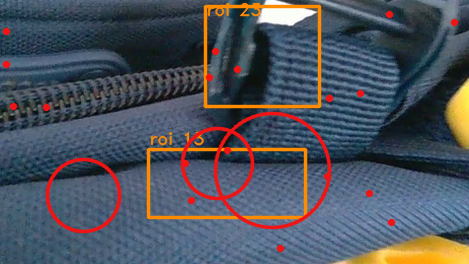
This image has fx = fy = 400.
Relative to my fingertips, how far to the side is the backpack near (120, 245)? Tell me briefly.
17 mm left or so.
